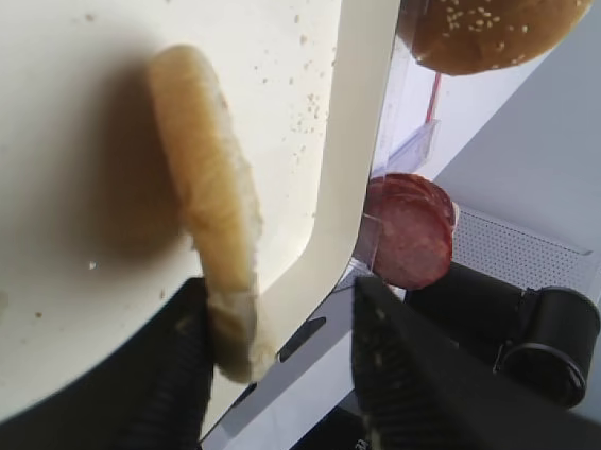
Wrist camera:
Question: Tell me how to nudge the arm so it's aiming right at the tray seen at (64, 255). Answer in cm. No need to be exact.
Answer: 6 centimetres left, 0 centimetres up

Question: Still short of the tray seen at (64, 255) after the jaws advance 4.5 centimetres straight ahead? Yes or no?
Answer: no

